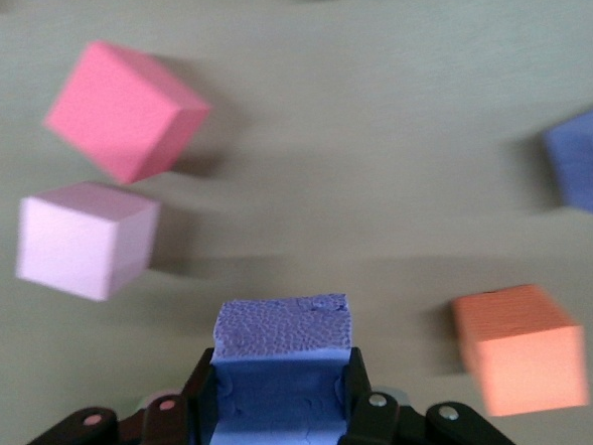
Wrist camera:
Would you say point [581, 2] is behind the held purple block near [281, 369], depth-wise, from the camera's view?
Yep

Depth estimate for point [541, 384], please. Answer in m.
0.247 meters

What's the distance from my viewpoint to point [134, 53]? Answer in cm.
24.8 centimeters

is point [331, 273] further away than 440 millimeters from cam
Nope

